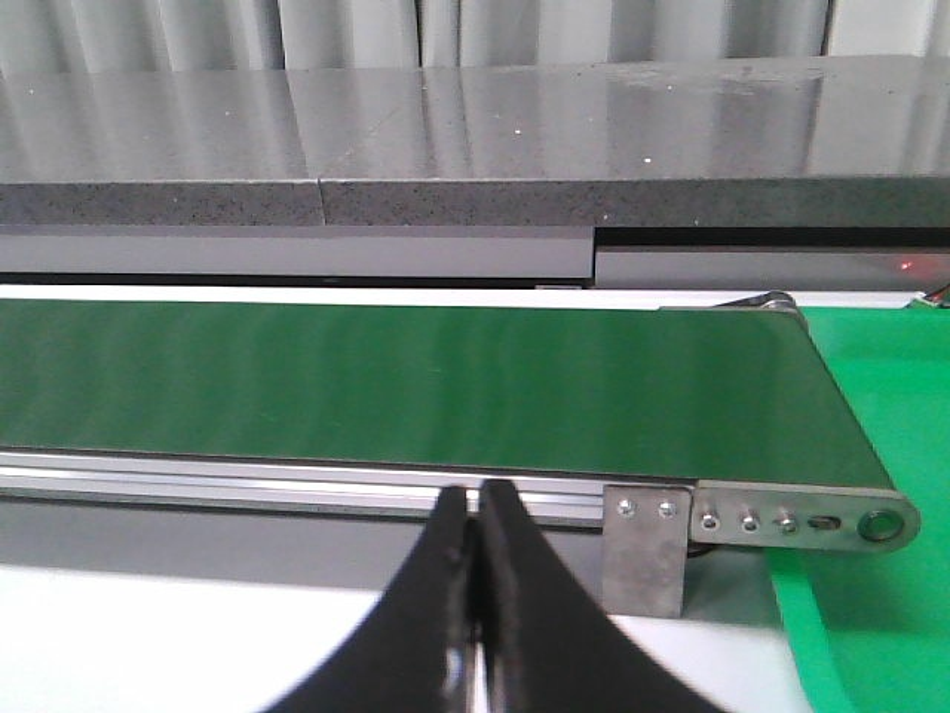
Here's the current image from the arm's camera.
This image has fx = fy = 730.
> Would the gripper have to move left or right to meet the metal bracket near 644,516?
right
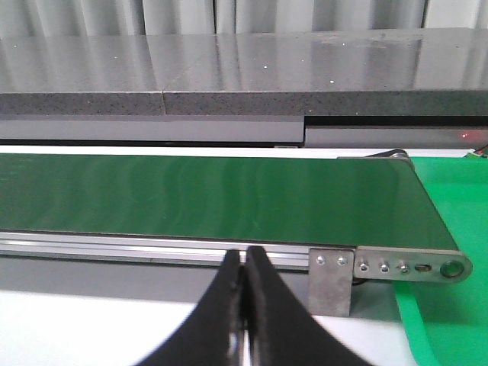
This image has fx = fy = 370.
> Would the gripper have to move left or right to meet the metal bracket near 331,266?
right
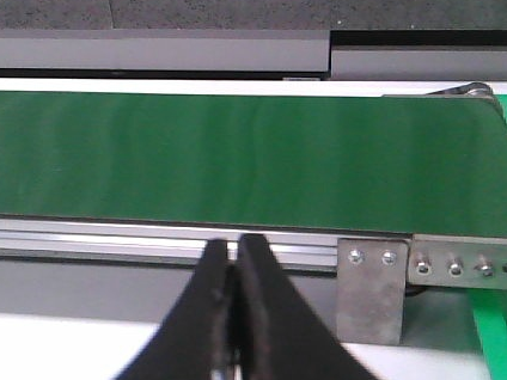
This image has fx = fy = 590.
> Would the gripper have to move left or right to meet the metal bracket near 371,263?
right
